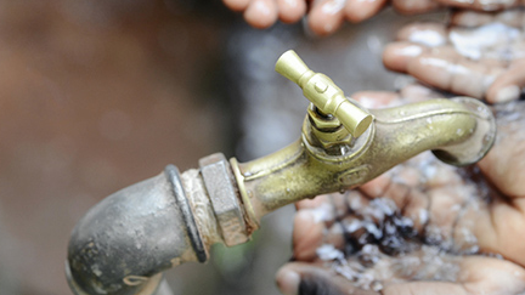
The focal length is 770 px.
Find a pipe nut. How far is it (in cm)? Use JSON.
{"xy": [224, 199], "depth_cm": 27.6}
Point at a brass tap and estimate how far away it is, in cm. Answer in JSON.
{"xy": [355, 142], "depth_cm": 27.8}
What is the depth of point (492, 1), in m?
0.395
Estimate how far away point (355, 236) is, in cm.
34.9
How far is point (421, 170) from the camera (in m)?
0.367
